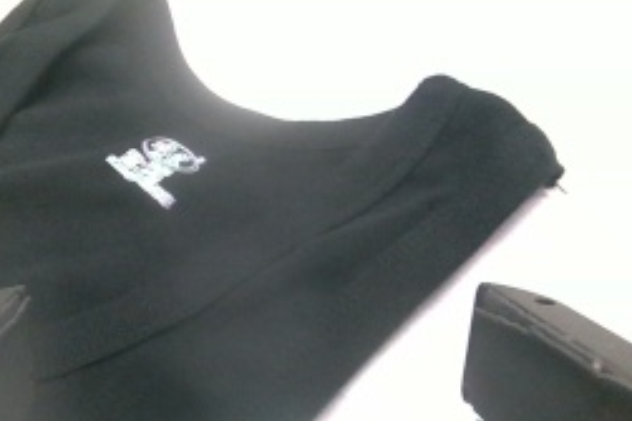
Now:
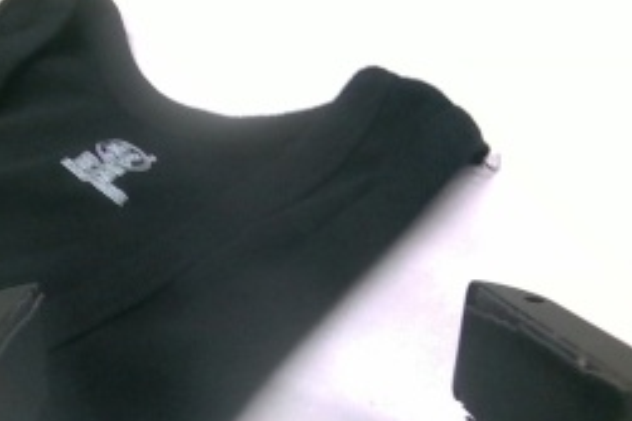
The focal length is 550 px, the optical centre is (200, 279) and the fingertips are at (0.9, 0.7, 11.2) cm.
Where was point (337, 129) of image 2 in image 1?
[400, 140]
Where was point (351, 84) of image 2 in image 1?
[417, 92]
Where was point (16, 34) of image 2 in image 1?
[59, 18]
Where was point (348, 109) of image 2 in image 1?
[413, 119]
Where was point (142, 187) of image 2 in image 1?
[190, 191]
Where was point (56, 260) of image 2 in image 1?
[99, 265]
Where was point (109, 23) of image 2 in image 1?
[156, 12]
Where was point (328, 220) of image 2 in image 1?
[390, 238]
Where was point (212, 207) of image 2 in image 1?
[266, 217]
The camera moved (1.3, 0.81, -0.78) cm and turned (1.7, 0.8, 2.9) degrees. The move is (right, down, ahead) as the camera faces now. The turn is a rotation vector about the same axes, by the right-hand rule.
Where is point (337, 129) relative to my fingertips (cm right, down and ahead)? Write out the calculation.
In image 1: (400, 140)
Lens distortion: small
With the camera's turn undone = (400, 140) rotated by (-1.7, -0.8, -2.9) degrees = (383, 148)
Disparity in x = 383 - 337 = 46 px
Pixels from centre = 383 - 200 = 183 px
Depth = (focal length × move right - pixels from centre × move ahead) / disparity = (550 × 1.3 - 183 × (-0.78)) / 46 = (715 - (-142.74)) / 46 = 857.74 / 46 = 18.6 cm
Right of the camera = (x - centre x) × depth / focal length = (337 - 200) × 18.6 / 550 = 4.6 cm
Down from the camera = (y - centre y) × depth / focal length = (129 - 279) × 18.6 / 550 = -5.1 cm
From the fingertips = (right, down, depth) - fingertips = (4.6, -5.1, 18.6) - (0.9, 0.7, 11.2) = (3.7, -5.8, 7.4) cm
Is that point where the fingertips would close? no
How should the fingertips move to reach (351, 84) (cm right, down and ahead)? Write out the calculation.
In image 1: (417, 92)
Lens distortion: small
With the camera's turn undone = (417, 92) rotated by (-1.7, -0.8, -2.9) degrees = (397, 101)
Disparity in x = 397 - 351 = 46 px
Pixels from centre = 397 - 200 = 197 px
Depth = (focal length × move right - pixels from centre × move ahead) / disparity = (550 × 1.3 - 197 × (-0.78)) / 46 = (715 - (-153.66)) / 46 = 868.66 / 46 = 18.9 cm
Right of the camera = (x - centre x) × depth / focal length = (351 - 200) × 18.9 / 550 = 5.2 cm
Down from the camera = (y - centre y) × depth / focal length = (84 - 279) × 18.9 / 550 = -6.7 cm
From the fingertips = (right, down, depth) - fingertips = (5.2, -6.7, 18.9) - (0.9, 0.7, 11.2) = (4.3, -7.4, 7.7) cm
Is that point where the fingertips would close? no
